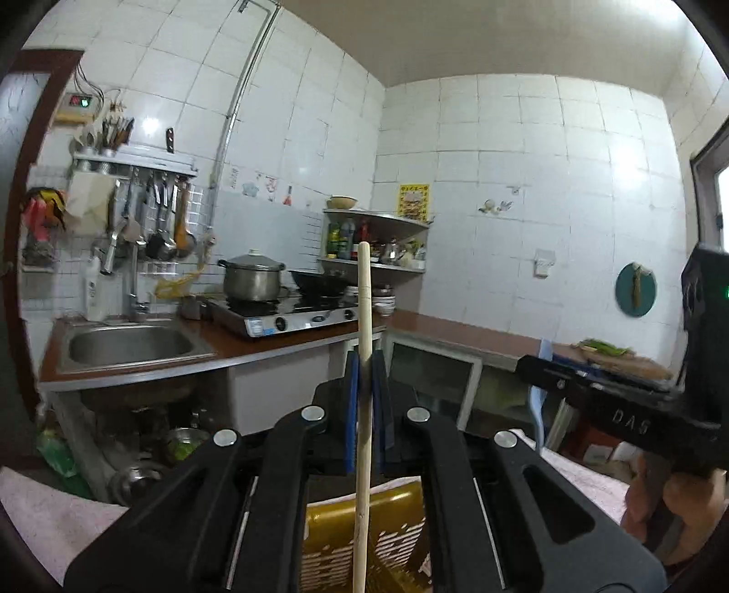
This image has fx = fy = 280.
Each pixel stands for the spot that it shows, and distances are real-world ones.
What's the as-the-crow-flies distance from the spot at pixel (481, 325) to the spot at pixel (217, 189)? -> 1.74 m
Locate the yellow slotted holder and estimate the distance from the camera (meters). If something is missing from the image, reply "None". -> (391, 514), 0.17 m
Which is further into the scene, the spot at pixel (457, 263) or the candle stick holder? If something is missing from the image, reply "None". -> None
